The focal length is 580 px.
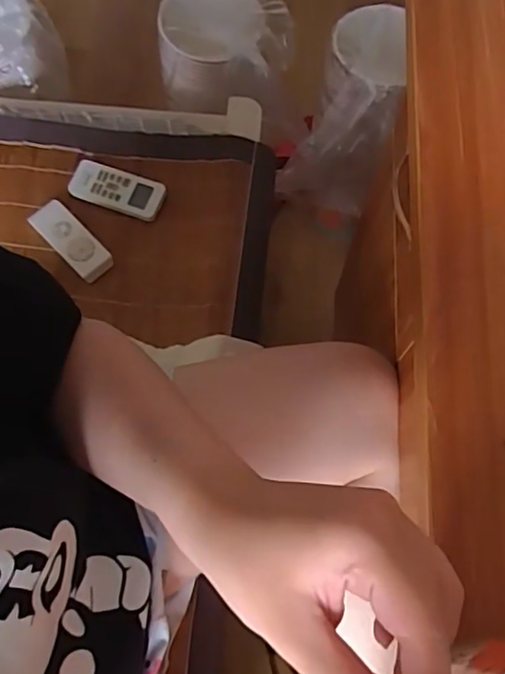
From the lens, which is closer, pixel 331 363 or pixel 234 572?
pixel 234 572

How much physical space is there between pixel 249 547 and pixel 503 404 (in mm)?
225

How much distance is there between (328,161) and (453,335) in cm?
62.0

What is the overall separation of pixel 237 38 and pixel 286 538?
81.5 cm

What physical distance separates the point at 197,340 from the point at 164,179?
0.762 ft

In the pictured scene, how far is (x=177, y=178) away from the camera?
800mm

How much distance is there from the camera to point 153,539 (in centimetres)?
53.2

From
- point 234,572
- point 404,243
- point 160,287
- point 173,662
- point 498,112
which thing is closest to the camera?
point 234,572

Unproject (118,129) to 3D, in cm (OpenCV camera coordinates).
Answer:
(-19.2, -29.3, 84.4)

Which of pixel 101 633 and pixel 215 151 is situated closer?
pixel 101 633

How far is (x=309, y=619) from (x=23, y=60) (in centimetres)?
89.3

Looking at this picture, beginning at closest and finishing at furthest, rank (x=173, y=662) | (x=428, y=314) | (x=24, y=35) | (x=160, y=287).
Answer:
(x=428, y=314) → (x=173, y=662) → (x=160, y=287) → (x=24, y=35)

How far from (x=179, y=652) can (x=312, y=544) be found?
0.495 metres

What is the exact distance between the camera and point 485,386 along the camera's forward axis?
0.389 m

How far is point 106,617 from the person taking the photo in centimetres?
42.5

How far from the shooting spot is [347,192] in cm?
100.7

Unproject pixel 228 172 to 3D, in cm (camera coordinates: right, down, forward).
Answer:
(-3.2, -21.8, 79.0)

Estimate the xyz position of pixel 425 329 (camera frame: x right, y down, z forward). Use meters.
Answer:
(0.119, -0.004, 0.401)

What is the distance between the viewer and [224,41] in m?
0.871

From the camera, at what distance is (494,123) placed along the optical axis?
466mm

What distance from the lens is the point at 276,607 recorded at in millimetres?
227

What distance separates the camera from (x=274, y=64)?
91.6 cm

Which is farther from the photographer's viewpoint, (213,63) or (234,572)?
(213,63)
